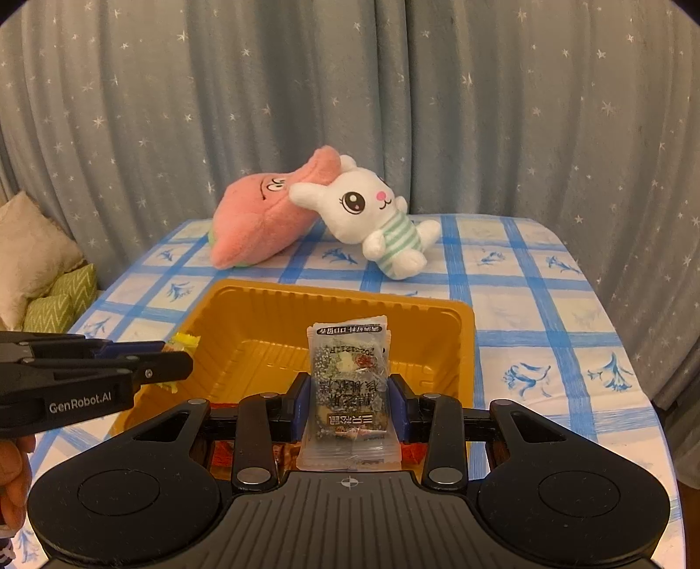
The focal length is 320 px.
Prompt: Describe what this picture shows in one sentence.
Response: A black gripper holds a clear packet with dark printing over an orange-yellow bin on a table with a blue and white cloth, with two plush toys and a grey star-patterned curtain behind it.

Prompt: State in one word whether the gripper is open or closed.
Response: Closed

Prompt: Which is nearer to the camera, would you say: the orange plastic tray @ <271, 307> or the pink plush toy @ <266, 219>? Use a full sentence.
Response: Looking at the orange plastic tray @ <271, 307> and the pink plush toy @ <266, 219>, the camera sits closer to the orange plastic tray.

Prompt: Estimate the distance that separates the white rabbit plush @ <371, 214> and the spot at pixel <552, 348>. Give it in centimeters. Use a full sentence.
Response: The white rabbit plush @ <371, 214> and the spot at pixel <552, 348> sit about 26.1 centimetres from each other.

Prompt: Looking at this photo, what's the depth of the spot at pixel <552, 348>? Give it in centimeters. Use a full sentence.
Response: The spot at pixel <552, 348> is at a depth of 30.7 centimetres.

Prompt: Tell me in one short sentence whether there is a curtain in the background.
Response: Yes, there is a curtain in the background.

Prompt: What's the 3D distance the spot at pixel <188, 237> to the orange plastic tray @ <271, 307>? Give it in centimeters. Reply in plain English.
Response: Straight-line distance, the spot at pixel <188, 237> to the orange plastic tray @ <271, 307>: 41.5 centimetres.

